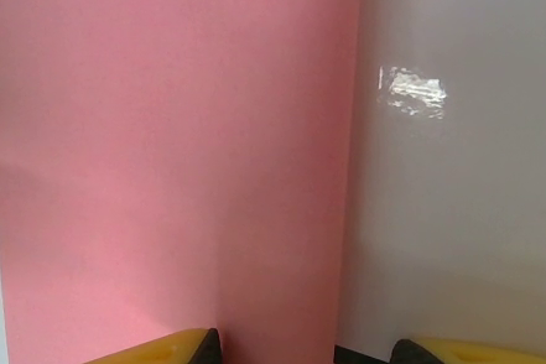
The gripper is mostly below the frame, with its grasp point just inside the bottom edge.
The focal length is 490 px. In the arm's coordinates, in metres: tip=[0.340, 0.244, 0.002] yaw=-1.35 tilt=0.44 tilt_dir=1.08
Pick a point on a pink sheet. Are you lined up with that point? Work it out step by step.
Pink sheet: at (165, 14)
Going straight down, the gripper lands at: (317, 351)
Gap right in the image ≈ -0.023 m
Gap up in the image ≈ 0.063 m
Image right, in the arm's axes = (cos(yaw), sin(yaw)) = (cos(-1.35), sin(-1.35)) = (0.219, -0.976)
Image up, in the arm's axes = (-sin(yaw), cos(yaw)) = (0.976, 0.219)
Move = gap right × image right + gap up × image up = -0.023 × (0.219, -0.976) + 0.063 × (0.976, 0.219) = (0.056, 0.036) m
New position = tip + move = (0.340, 0.244) + (0.056, 0.036) = (0.396, 0.280) m
Distance to move = √(0.056² + 0.036²) = 0.067 m
Lined up (within 0.02 m)? 0.067 ≥ 0.02, so no
